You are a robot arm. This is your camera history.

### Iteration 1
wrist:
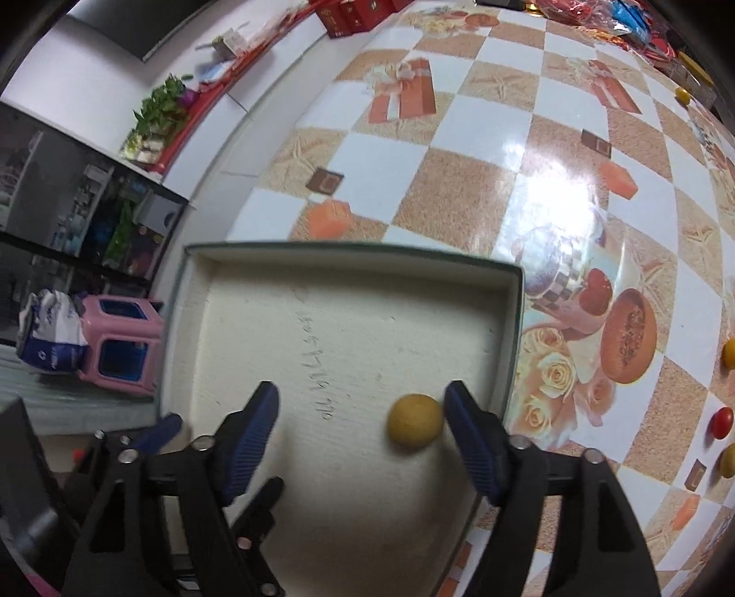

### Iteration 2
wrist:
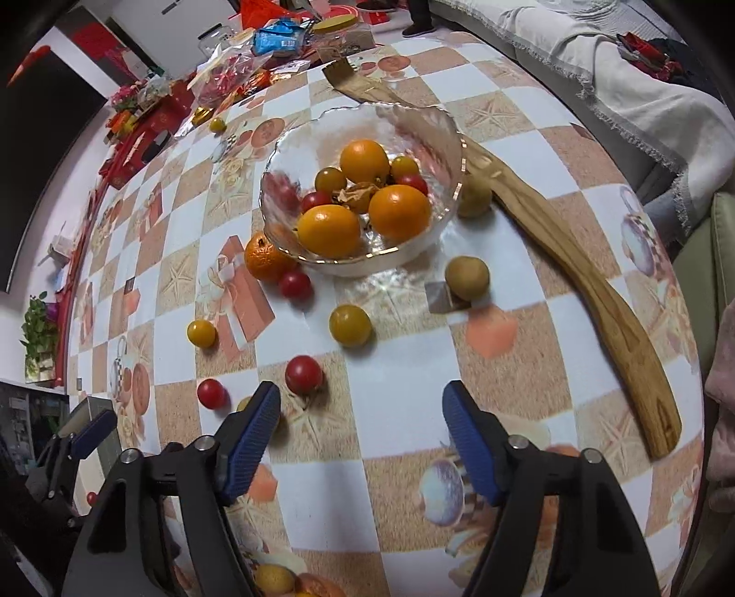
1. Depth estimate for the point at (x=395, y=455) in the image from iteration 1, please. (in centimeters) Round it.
13 centimetres
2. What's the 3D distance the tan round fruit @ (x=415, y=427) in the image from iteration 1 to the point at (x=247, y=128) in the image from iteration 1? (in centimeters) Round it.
159 centimetres
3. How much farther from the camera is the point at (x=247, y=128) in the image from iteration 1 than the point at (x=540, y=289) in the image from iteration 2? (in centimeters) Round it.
103 centimetres
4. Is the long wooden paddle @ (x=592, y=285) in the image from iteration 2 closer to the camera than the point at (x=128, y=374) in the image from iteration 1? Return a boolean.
true
